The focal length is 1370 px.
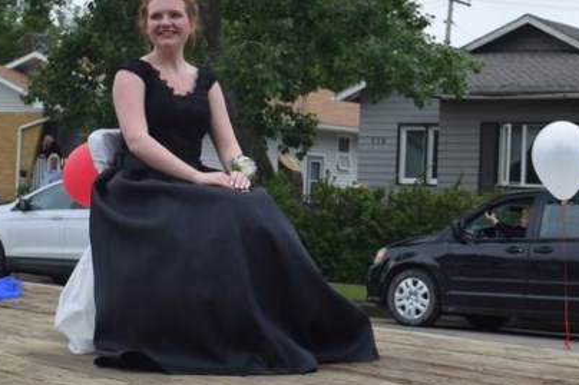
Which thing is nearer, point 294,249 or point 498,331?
point 294,249

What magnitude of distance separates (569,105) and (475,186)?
282cm

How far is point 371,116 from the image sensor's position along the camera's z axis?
3316 centimetres

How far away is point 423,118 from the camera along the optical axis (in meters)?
32.4

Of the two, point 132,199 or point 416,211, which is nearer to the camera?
point 132,199

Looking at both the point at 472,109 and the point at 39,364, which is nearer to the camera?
the point at 39,364

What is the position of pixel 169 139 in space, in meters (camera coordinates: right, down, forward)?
(-0.53, -0.24, 6.15)

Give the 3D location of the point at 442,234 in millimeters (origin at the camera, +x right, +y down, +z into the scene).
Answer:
(1845, 503, 16530)

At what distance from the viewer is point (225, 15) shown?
2103 centimetres

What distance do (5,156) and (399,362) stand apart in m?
37.2

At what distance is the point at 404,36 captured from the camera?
66.2 ft

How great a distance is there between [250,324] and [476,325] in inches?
467

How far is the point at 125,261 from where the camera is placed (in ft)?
18.1

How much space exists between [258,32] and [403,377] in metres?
15.6

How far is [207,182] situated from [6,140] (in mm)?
36714

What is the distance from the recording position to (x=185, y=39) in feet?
20.3

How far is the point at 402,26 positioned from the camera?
20.3 metres

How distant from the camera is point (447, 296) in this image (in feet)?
53.0

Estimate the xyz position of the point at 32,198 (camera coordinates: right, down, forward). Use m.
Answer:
(-3.63, 0.08, 19.69)

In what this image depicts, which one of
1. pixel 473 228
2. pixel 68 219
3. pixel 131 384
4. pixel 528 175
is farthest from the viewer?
pixel 528 175

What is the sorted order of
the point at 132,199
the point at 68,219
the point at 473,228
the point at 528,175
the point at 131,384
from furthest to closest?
the point at 528,175 → the point at 68,219 → the point at 473,228 → the point at 132,199 → the point at 131,384

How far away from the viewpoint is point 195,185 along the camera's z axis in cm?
574

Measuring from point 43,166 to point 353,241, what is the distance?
23.1 feet
